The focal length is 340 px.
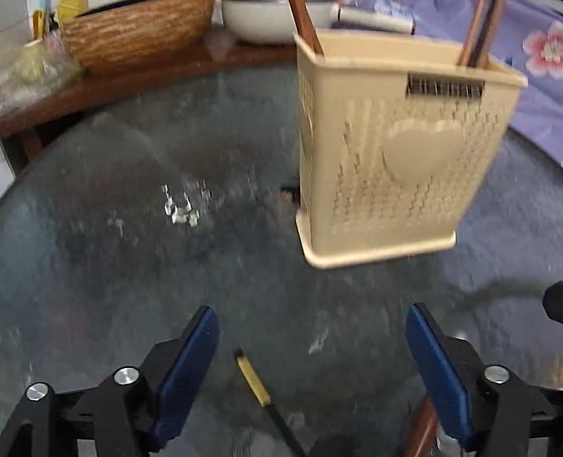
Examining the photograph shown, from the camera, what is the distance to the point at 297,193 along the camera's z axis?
32.0 centimetres

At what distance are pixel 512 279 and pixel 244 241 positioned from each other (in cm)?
23.4

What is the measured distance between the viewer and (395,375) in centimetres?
19.3

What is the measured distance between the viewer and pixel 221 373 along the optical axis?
198 millimetres

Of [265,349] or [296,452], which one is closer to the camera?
[296,452]

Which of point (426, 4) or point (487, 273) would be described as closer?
point (487, 273)

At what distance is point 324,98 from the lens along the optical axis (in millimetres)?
158

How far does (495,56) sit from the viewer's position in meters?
0.66

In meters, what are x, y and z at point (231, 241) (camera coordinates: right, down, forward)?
(-0.042, 0.011, 0.278)

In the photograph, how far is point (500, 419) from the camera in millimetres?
50

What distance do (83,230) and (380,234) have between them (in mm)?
271

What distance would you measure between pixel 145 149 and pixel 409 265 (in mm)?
327

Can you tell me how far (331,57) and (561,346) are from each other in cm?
28.4

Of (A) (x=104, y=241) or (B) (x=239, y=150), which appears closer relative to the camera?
(A) (x=104, y=241)

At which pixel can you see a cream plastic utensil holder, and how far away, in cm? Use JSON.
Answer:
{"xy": [391, 158], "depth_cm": 18.8}

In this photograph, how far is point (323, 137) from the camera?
17.6 cm

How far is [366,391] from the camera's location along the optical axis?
0.19 m

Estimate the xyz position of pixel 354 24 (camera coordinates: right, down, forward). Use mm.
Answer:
(161, -475, 670)
